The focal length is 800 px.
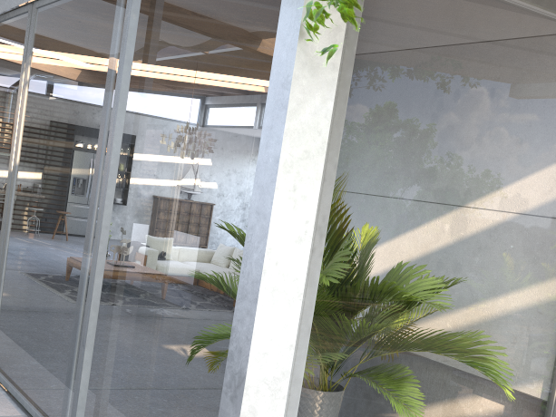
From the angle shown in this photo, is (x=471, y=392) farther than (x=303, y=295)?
Yes

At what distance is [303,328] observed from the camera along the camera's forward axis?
3152 millimetres

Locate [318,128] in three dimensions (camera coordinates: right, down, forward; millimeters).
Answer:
(151, -301, 3078)

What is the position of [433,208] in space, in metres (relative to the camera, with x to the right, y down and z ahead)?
(0.66, 0.00, 3.53)

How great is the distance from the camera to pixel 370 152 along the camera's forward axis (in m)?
3.31

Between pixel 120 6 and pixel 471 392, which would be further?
pixel 120 6

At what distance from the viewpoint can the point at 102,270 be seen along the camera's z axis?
4335 mm

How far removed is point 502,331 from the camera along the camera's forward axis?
3874mm

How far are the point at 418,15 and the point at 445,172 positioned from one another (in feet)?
2.20

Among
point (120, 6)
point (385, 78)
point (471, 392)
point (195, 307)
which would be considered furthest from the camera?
point (120, 6)

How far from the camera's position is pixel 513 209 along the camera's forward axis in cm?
382

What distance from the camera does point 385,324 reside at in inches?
136

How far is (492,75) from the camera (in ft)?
12.0

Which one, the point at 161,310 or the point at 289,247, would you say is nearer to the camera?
the point at 289,247

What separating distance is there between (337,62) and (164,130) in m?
1.22

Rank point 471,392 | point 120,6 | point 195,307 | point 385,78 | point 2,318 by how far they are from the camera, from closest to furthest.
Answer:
point 385,78 → point 195,307 → point 471,392 → point 120,6 → point 2,318

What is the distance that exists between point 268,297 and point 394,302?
0.69m

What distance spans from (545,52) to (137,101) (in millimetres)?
2035

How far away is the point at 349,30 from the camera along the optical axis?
123 inches

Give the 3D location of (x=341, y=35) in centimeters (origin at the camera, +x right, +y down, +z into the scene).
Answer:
(23, -65, 309)

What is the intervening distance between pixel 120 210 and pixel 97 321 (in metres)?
0.65

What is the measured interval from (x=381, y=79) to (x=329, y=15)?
565 mm

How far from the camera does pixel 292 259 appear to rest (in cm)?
307
